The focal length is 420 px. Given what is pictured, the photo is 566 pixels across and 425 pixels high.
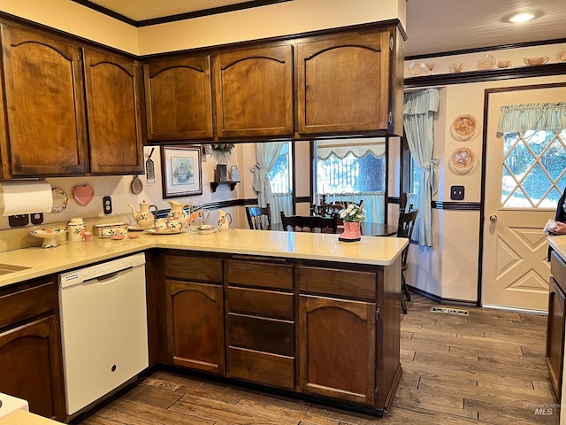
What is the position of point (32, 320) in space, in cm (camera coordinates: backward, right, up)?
(-203, -122, -53)

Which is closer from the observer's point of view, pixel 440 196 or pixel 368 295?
pixel 368 295

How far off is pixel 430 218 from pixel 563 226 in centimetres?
153

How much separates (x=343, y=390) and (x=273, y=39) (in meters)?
2.20

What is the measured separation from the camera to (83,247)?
8.64ft

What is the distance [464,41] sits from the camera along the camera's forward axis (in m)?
3.68

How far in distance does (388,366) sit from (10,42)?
276cm

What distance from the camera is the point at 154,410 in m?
2.45

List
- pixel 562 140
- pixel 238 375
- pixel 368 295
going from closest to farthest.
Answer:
pixel 368 295 → pixel 238 375 → pixel 562 140

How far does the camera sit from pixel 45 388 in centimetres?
209

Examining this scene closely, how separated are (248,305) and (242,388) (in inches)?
22.5

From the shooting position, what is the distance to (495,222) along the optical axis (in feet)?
13.3

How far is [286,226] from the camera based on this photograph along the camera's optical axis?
12.6 feet

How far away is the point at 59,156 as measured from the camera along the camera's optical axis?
2.54m

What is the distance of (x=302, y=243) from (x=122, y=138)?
1.51m

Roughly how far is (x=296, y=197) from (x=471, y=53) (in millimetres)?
2616

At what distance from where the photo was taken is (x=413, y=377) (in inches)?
110

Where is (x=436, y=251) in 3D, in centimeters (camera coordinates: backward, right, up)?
(-435, 160, -40)

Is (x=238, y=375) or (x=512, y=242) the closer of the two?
(x=238, y=375)

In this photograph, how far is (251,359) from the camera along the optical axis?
2.59 m

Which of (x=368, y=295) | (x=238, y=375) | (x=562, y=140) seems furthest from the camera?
(x=562, y=140)

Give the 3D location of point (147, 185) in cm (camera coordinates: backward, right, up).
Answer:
(-364, -118, 24)

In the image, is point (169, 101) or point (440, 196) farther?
point (440, 196)
